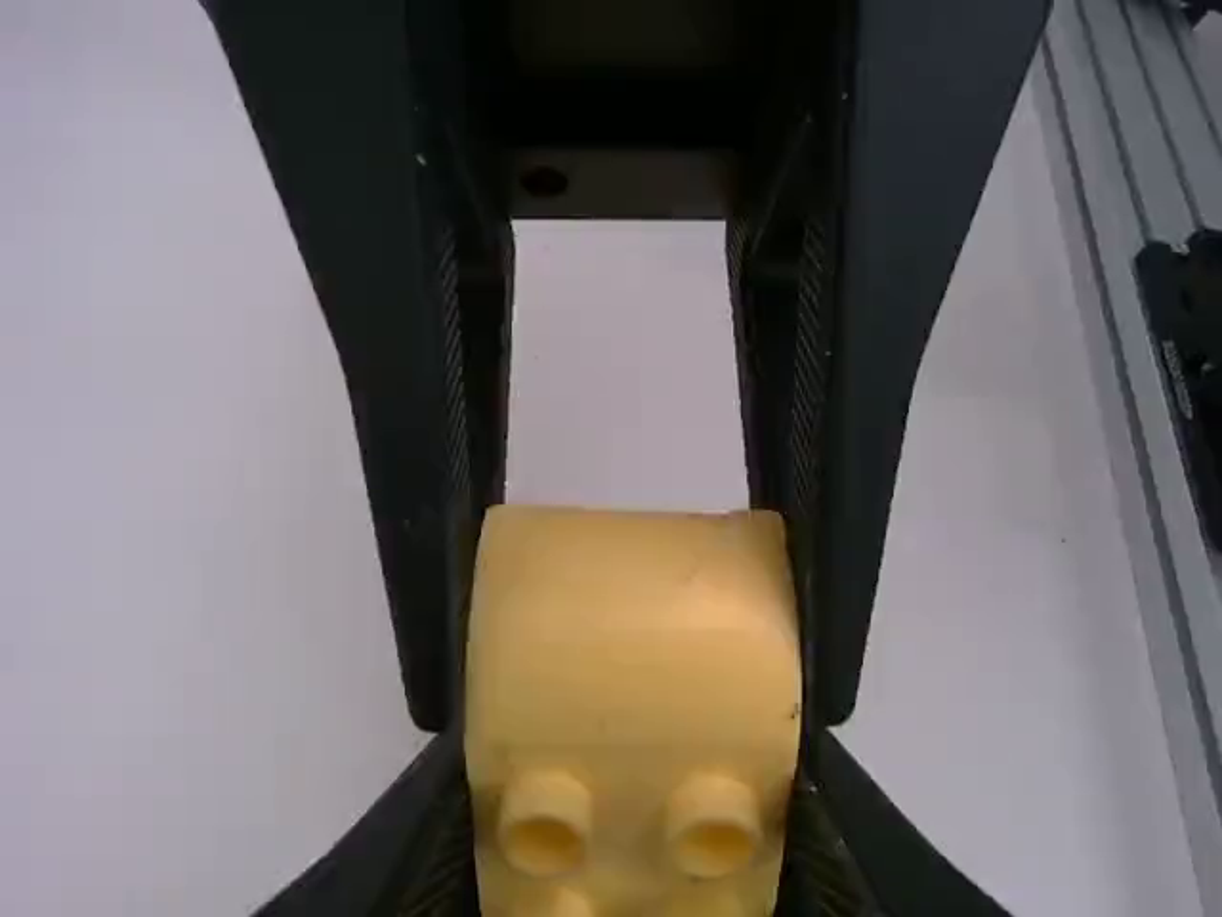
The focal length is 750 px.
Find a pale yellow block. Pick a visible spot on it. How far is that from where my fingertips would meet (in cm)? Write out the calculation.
Where the fingertips would meet: pixel (631, 736), depth ≈ 9.5 cm
Pale yellow block: pixel (634, 669), depth ≈ 6.9 cm
Ahead = object depth - fingertip depth = 6.9 - 9.5 = -2.6 cm
Right of the fingertips ≈ 0.0 cm
Down from the fingertips ≈ -1.6 cm
Distance = √(ahead² + right² + down²) = √((-2.6)² + 0.0² + (-1.6)²) = 3.1 cm
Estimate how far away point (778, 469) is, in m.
0.09
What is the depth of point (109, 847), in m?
0.23
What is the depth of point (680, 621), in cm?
7.0
